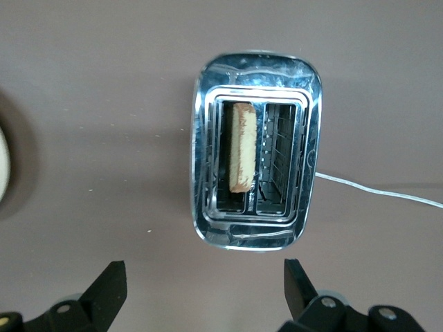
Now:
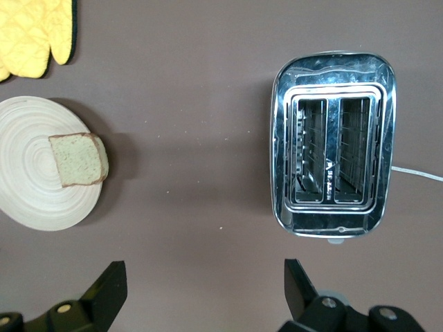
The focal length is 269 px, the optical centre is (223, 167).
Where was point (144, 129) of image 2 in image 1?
[64, 118]
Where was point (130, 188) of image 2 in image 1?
[46, 184]
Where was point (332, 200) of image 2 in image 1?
[254, 212]
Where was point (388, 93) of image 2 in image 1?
[314, 101]
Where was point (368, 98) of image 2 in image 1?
[294, 105]
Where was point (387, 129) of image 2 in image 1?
[311, 140]
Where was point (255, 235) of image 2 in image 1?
[185, 239]
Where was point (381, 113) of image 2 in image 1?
[306, 122]
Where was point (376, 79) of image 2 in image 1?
[302, 86]
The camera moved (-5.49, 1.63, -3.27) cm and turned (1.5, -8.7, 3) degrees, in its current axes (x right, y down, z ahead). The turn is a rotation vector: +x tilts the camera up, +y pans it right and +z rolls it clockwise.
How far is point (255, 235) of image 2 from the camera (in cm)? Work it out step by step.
Match in image 1: (185, 239)
Lens distortion: small
With the camera's turn undone = (185, 239) rotated by (-1.5, 8.7, -3) degrees = (230, 247)
Parallax in x = 230 - 255 = -25 px
Pixels from centre = 230 - 223 = 7 px
Depth = (focal length * move right - pixels from centre * move ahead) / parallax = (269 * (-5.49) - 7 * (-3.27)) / (-25) = (-1476.81 - (-22.89)) / (-25) = -1453.92 / (-25) = 58.2 cm
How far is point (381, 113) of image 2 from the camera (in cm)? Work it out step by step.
Match in image 1: (306, 122)
Lens distortion: small
With the camera's turn undone = (306, 122) rotated by (-1.5, 8.7, -3) degrees = (350, 121)
Parallax in x = 350 - 381 = -31 px
Pixels from centre = 350 - 223 = 127 px
Depth = (focal length * move right - pixels from centre * move ahead) / parallax = (269 * (-5.49) - 127 * (-3.27)) / (-31) = (-1476.81 - (-415.29)) / (-31) = -1061.52 / (-31) = 34.2 cm
